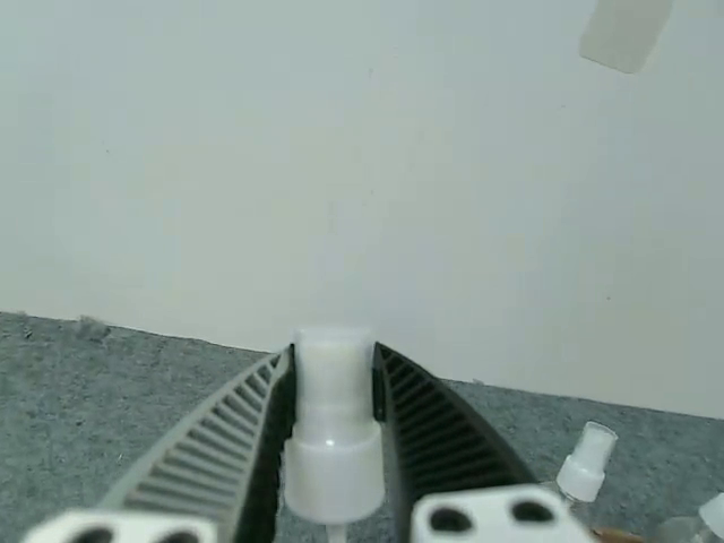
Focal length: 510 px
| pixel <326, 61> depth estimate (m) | 0.43 |
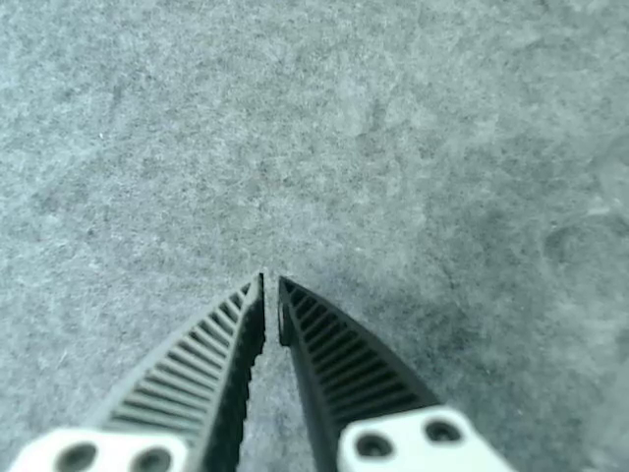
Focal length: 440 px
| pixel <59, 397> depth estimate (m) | 0.14 |
